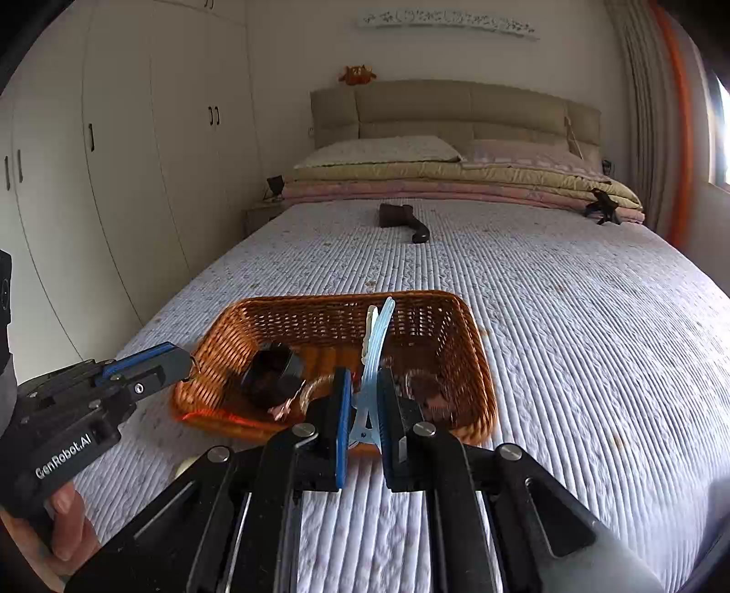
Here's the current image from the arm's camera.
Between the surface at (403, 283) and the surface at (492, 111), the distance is 147.2 centimetres.
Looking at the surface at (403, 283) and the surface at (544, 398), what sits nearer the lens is the surface at (544, 398).
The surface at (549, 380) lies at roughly 26.1 centimetres from the camera.
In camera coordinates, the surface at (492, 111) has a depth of 121.2 centimetres.
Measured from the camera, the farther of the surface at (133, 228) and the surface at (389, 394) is the surface at (133, 228).
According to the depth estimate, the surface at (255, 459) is 7.0 centimetres from the camera.
